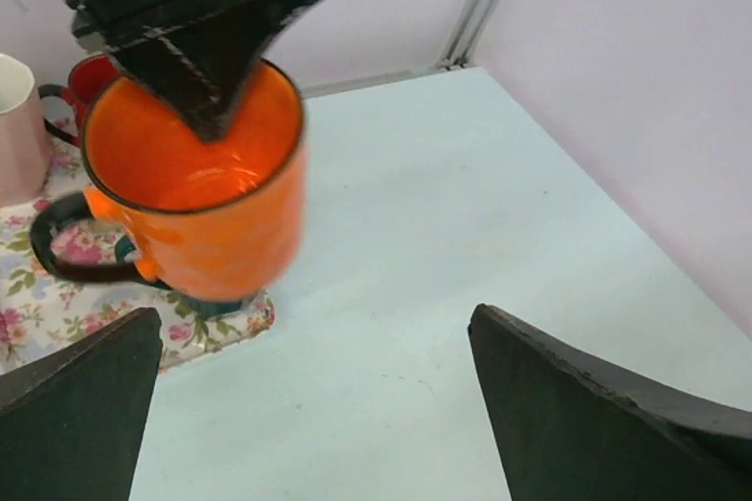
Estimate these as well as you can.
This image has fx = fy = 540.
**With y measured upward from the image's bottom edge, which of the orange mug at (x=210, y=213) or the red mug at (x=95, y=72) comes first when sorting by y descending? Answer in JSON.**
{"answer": "the red mug"}

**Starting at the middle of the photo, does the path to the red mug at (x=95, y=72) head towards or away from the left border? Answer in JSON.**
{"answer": "towards"}

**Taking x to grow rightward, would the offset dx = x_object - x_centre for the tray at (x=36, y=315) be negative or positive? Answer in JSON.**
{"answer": "negative"}

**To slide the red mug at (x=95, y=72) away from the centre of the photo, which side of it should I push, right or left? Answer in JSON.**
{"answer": "right"}

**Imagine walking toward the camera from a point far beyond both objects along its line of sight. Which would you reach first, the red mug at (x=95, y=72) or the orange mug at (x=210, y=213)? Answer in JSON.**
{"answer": "the red mug"}

